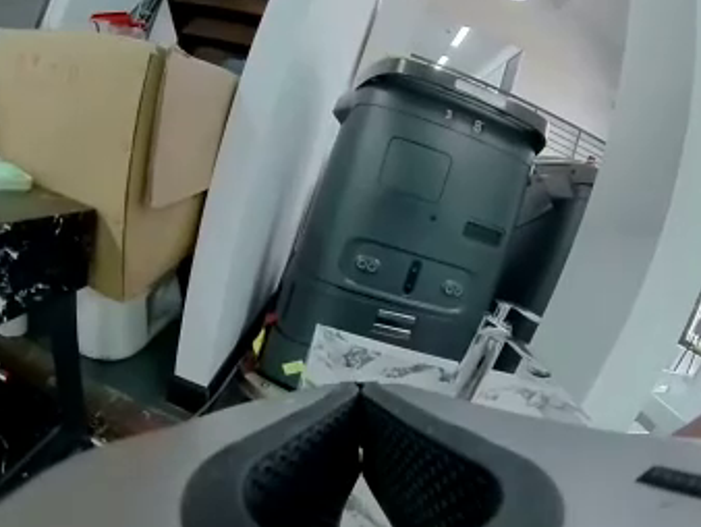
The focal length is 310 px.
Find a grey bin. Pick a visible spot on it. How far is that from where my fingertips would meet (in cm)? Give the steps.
Where the fingertips would meet: at (376, 374), depth ≈ 11.0 cm
Grey bin: at (432, 216), depth ≈ 73.9 cm
Forward = object depth - fingertip depth = 73.9 - 11.0 = 62.9 cm
Right of the fingertips ≈ 17.9 cm
Down from the fingertips ≈ -8.5 cm
Distance = √(forward² + right² + down²) = √(62.9² + 17.9² + (-8.5)²) = 65.9 cm
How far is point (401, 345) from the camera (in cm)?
78.6
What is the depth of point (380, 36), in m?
1.65
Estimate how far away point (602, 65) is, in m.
4.07
